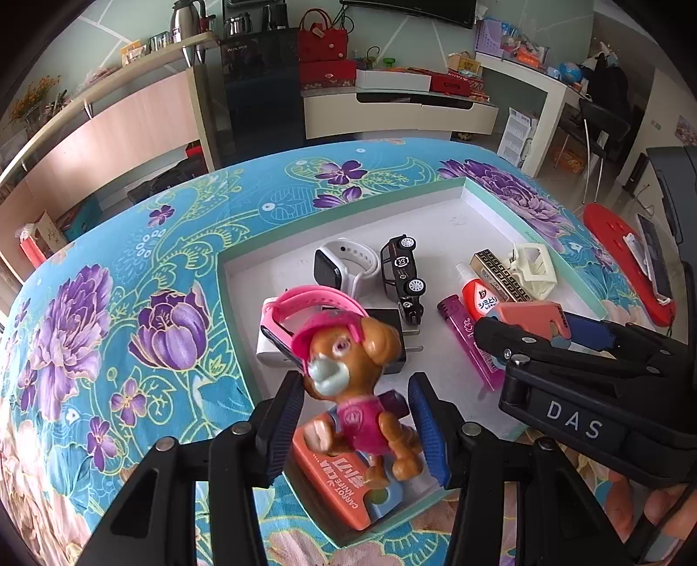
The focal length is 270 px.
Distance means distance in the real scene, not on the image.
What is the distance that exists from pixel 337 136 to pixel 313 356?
1.527 metres

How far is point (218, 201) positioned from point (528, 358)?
1.120ft

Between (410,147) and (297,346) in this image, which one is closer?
(297,346)

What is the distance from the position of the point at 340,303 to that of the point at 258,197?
0.680 ft

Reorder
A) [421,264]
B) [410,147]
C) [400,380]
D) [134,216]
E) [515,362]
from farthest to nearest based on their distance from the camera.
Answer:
1. [410,147]
2. [134,216]
3. [421,264]
4. [400,380]
5. [515,362]

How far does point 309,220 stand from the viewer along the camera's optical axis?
23.1 centimetres

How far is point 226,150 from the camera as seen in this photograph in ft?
3.629

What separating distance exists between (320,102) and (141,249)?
1.141 meters

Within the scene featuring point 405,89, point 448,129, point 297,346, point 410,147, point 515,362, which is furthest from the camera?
point 448,129

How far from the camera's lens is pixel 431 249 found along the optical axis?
0.806 ft

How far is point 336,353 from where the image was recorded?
0.329 ft

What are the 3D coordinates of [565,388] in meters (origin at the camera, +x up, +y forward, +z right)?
(-0.025, 0.061, 0.066)

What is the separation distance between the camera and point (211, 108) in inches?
34.48

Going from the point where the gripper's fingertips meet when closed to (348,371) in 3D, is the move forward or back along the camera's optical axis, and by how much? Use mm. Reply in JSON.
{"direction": "back", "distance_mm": 34}

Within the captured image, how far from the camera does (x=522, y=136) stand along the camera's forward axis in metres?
1.166

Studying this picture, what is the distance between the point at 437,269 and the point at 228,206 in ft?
0.802

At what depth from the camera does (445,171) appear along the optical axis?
0.334m

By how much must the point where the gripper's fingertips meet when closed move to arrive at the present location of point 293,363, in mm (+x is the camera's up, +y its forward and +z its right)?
(-3, 43, -40)

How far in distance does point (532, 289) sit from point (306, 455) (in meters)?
0.231

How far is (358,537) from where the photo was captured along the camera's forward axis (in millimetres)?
108

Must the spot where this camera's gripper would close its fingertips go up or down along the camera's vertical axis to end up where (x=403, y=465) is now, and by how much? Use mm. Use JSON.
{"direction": "down", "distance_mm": 23}

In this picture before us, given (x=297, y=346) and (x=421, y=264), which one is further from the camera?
(x=421, y=264)

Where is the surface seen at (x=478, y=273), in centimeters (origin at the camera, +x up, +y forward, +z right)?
(3.1, 22.6, 11.5)

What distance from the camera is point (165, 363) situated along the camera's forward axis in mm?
178

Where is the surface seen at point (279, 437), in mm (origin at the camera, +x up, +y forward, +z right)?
(-44, 80, -25)

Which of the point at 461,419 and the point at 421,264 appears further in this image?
the point at 421,264

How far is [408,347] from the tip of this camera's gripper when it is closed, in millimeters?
70
